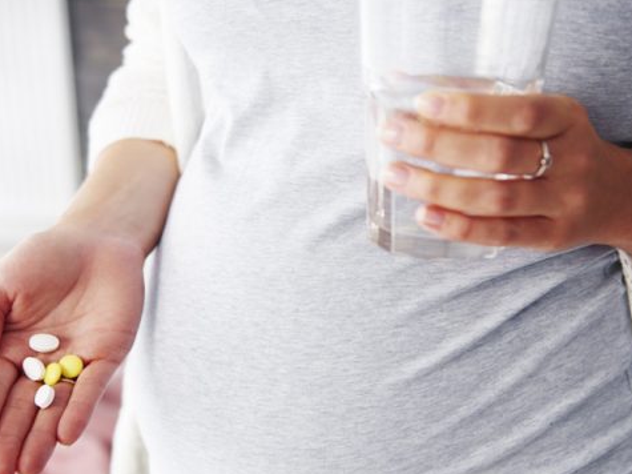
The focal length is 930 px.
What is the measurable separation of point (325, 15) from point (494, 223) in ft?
0.75

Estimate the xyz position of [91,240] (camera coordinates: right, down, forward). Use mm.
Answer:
(-180, 2, 737)

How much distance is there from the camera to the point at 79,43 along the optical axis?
315 centimetres

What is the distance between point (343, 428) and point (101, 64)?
107 inches

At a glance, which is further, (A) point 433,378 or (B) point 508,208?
(A) point 433,378

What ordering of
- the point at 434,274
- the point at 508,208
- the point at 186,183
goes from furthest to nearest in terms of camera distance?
the point at 186,183
the point at 434,274
the point at 508,208

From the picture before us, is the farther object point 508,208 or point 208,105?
point 208,105

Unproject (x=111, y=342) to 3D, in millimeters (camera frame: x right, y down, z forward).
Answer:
(-152, 78, 678)

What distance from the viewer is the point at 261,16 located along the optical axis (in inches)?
27.0

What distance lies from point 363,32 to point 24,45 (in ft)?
9.35

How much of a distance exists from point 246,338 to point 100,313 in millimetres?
114

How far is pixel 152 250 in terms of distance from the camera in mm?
813

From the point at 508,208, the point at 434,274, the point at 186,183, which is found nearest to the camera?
the point at 508,208

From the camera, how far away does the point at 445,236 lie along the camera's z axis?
521 mm

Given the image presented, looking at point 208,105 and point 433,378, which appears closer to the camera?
point 433,378

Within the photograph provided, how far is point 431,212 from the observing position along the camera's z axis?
52cm

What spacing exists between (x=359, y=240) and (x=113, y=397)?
3.53ft

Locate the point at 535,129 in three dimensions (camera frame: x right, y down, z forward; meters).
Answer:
(0.12, -0.06, 0.50)

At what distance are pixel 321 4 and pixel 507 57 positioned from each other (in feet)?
0.61

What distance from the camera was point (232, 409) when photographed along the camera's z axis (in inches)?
27.2

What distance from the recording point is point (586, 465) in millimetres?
681

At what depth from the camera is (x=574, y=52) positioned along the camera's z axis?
64cm

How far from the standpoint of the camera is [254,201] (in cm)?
69
